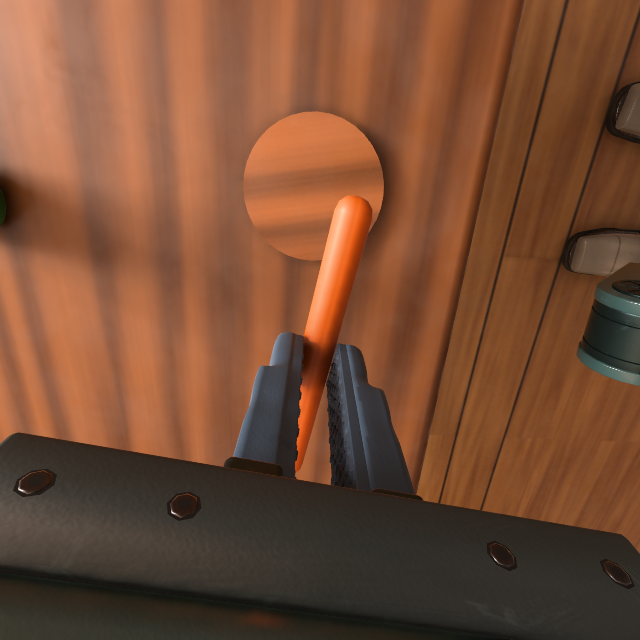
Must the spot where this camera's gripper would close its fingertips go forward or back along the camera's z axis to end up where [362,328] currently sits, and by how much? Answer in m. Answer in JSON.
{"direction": "forward", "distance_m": 0.160}

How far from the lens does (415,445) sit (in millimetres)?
363

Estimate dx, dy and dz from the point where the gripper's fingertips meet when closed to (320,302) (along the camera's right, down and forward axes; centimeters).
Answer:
(0.2, -2.3, -1.3)

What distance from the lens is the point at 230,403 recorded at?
33.9cm

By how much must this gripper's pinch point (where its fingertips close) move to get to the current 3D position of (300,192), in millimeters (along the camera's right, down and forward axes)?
(-12, -107, 108)

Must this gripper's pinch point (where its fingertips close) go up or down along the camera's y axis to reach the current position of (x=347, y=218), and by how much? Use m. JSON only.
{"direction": "up", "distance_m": 0.051}

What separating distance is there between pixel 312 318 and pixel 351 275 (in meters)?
0.023

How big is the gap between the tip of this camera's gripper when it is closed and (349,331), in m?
0.163

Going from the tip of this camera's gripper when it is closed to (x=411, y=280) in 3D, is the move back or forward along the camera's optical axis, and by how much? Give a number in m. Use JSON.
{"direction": "forward", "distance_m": 0.144}

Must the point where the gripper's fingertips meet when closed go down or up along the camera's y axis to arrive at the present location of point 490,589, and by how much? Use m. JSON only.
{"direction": "down", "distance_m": 0.023}

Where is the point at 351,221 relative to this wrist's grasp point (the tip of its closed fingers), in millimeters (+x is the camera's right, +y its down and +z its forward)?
(13, -50, -26)

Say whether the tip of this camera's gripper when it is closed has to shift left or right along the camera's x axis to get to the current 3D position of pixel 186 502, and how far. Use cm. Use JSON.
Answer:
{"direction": "left", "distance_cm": 1.8}

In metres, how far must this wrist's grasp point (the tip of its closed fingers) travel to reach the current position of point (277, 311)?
0.158

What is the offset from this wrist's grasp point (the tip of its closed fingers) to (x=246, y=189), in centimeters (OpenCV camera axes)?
(-5.0, -10.9, 10.7)

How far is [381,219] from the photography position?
0.276 meters

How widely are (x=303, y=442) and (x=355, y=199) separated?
105 mm

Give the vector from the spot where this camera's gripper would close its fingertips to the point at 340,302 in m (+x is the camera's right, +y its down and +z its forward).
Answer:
(0.010, -0.023, -0.014)

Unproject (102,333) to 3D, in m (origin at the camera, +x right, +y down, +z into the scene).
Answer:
(-0.184, 0.011, 0.309)

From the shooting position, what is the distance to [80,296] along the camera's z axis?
29.6 centimetres
